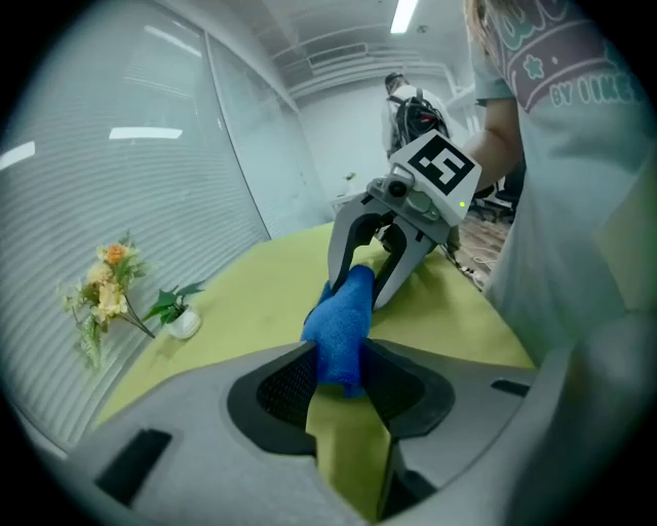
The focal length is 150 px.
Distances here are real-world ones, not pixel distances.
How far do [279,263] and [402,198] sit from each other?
1.036ft

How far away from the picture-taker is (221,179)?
20.99 inches

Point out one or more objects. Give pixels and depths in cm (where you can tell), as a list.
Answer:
- towel [343, 318]: 11.0 cm
- white vase [185, 325]

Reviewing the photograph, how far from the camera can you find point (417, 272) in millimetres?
198

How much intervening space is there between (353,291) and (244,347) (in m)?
0.153

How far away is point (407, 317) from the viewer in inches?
5.63

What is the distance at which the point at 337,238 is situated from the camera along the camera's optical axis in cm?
15.7

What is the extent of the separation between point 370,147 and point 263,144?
2083 mm

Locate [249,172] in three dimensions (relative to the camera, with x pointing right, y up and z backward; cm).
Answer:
(-46.2, 50.1, -72.6)

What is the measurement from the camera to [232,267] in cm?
47.8

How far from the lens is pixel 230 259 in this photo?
0.546 meters

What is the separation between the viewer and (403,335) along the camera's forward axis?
0.419 ft

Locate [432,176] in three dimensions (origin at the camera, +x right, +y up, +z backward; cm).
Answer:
(9.4, 8.2, -12.1)

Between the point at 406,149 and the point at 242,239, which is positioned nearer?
the point at 406,149

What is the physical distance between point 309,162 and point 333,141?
2.254ft

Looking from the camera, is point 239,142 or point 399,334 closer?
point 399,334

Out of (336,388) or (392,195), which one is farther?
(392,195)

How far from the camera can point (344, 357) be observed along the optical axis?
0.095 m
